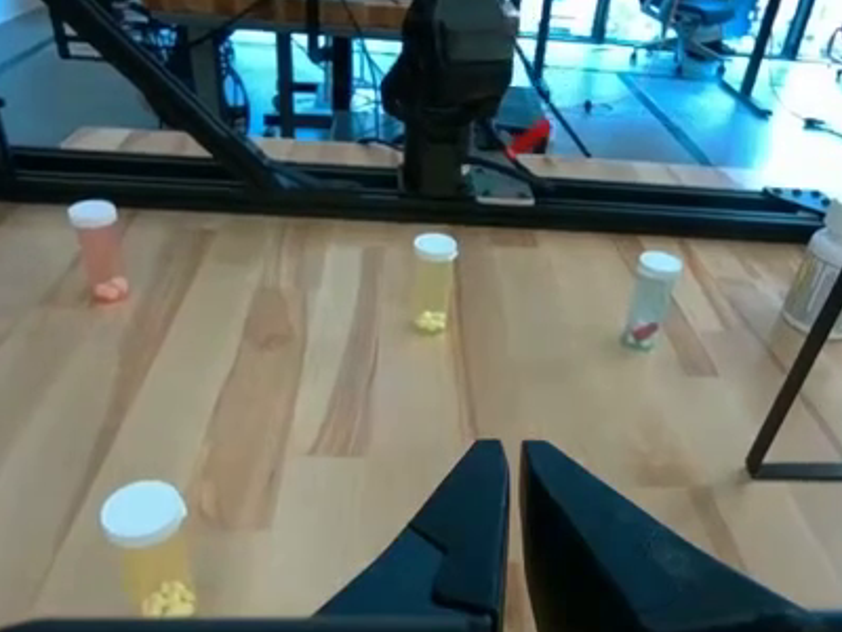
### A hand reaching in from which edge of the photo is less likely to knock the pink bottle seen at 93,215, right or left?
right

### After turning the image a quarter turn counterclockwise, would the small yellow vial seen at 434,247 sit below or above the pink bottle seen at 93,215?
above

